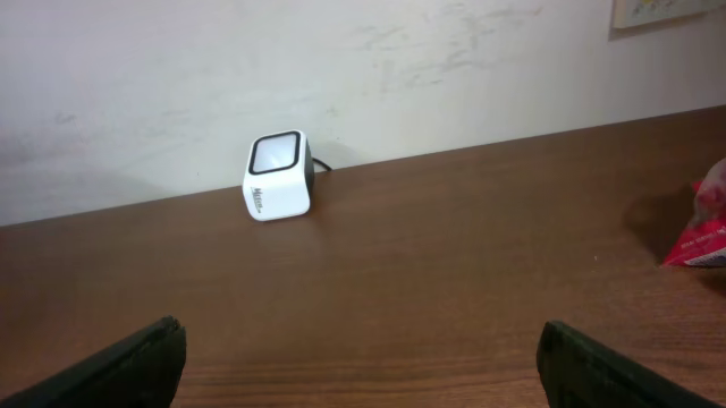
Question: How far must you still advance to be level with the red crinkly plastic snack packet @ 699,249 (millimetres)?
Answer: The along-axis distance from the fingertips to the red crinkly plastic snack packet @ 699,249 works out to 182 millimetres.

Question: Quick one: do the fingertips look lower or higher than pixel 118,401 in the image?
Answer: In the image, the fingertips appear higher than pixel 118,401.

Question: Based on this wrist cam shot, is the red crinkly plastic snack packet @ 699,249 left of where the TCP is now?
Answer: no

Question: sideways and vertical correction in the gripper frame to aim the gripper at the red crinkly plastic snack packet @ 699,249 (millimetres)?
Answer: The sideways and vertical offset from the gripper's axis to the red crinkly plastic snack packet @ 699,249 is 272 millimetres right and 85 millimetres down.

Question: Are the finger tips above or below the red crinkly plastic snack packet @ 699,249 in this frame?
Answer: The finger tips appear below the red crinkly plastic snack packet @ 699,249 in the frame.

